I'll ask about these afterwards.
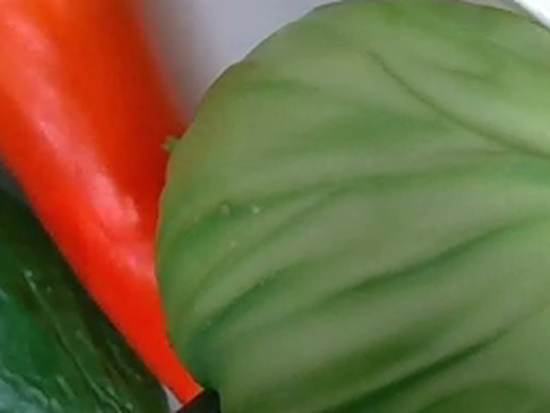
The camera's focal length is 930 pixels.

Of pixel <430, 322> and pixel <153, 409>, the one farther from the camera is pixel <153, 409>.
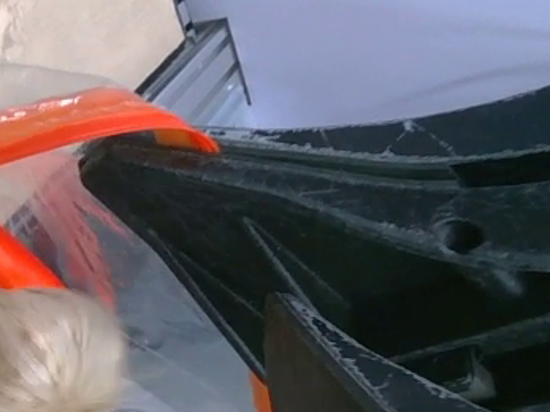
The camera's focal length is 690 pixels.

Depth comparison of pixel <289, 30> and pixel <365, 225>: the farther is pixel <289, 30>.
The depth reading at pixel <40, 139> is 13.9 centimeters.
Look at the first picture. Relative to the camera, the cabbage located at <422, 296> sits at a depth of 11.2 centimeters.
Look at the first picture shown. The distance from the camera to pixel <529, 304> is 11.2 centimeters.
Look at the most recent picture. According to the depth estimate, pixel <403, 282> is 15.8 centimeters from the camera.
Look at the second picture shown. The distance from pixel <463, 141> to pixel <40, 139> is 9.4 centimeters.
